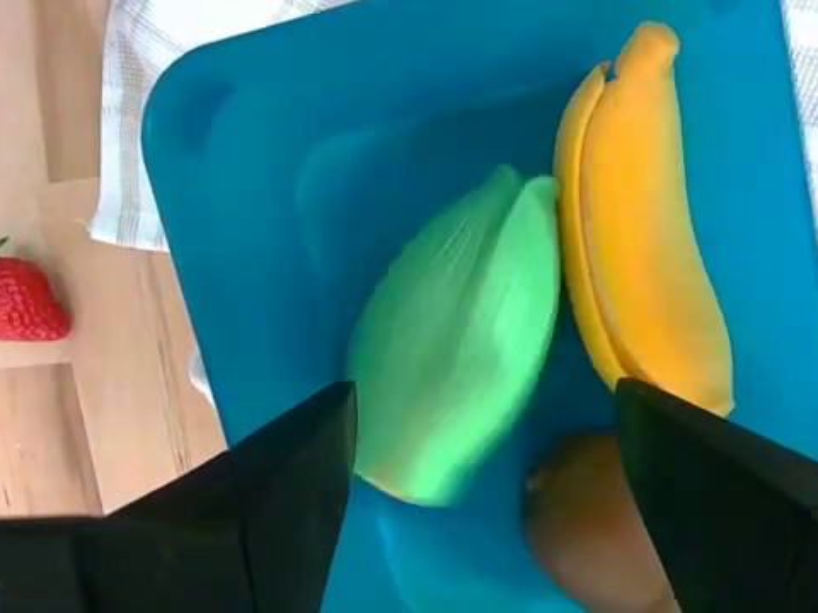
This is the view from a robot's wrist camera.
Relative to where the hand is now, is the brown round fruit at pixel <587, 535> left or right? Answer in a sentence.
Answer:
From the hand's current position, the brown round fruit at pixel <587, 535> is to the right.
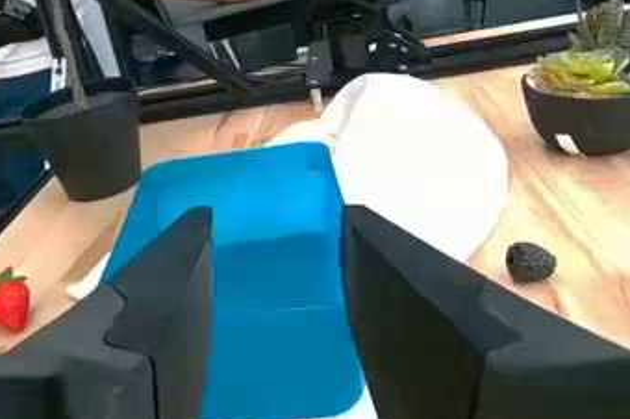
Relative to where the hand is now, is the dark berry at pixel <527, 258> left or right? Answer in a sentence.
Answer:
From the hand's current position, the dark berry at pixel <527, 258> is to the right.
